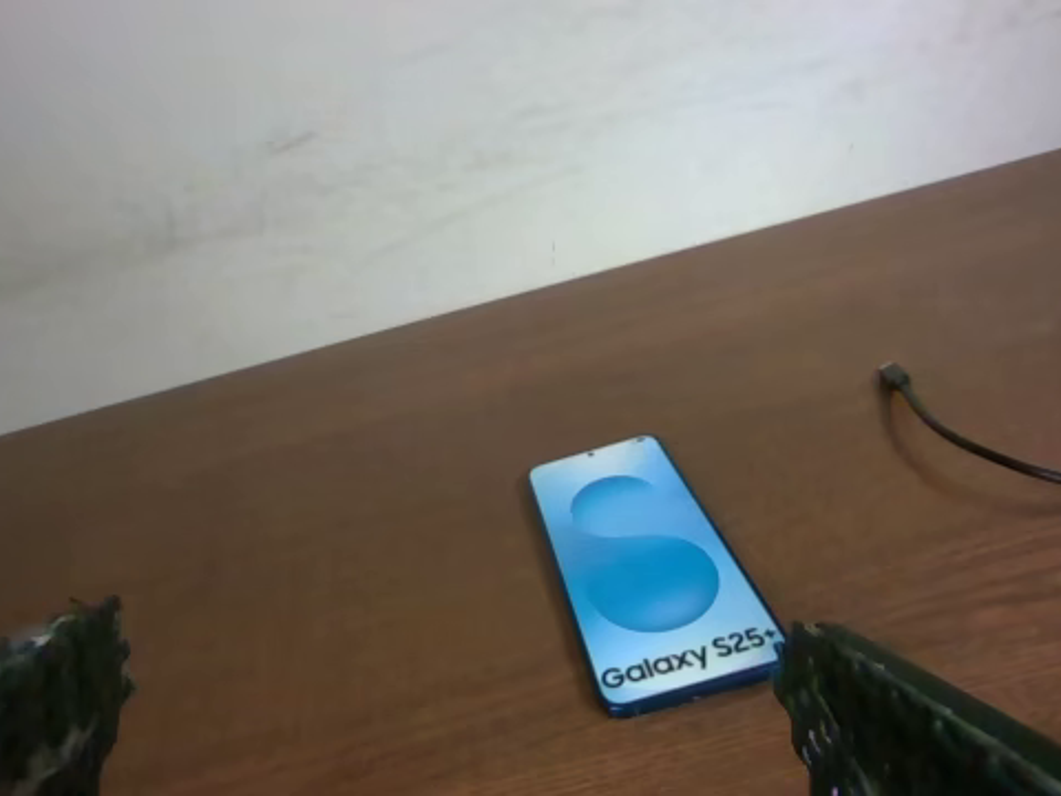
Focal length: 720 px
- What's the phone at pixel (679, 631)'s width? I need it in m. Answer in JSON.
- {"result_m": 0.074}
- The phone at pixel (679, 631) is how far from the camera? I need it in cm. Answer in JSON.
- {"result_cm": 29.3}
